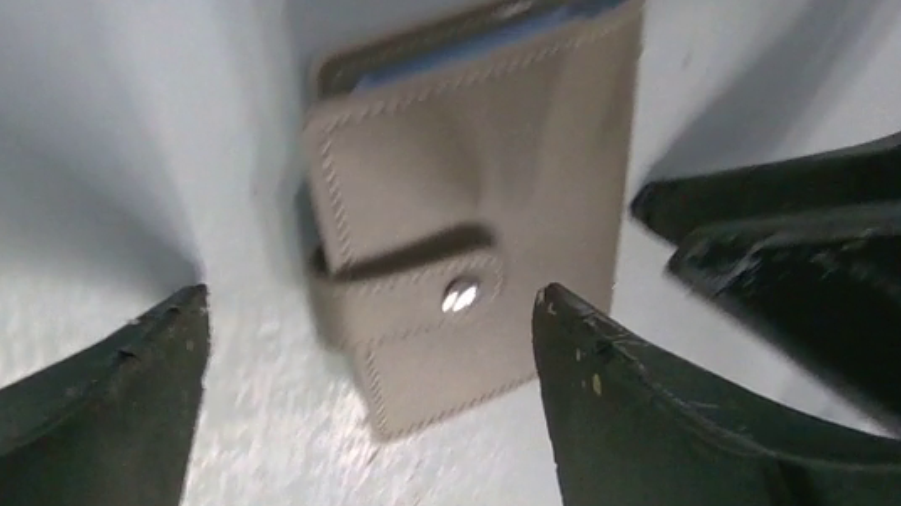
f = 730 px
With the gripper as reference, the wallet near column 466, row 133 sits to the right.
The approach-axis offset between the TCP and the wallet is 1.8 centimeters.
